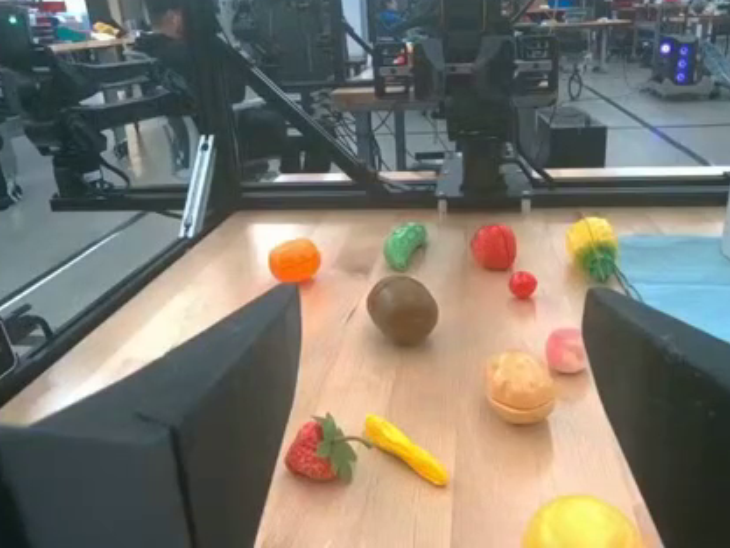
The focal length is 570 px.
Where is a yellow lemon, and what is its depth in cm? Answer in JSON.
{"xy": [575, 522], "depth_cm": 24.1}
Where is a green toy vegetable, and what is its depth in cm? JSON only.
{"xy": [407, 238], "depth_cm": 60.8}
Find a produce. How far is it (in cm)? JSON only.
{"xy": [391, 442], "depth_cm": 34.3}
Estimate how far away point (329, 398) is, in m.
0.40
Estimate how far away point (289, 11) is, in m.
2.13
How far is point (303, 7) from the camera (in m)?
2.16
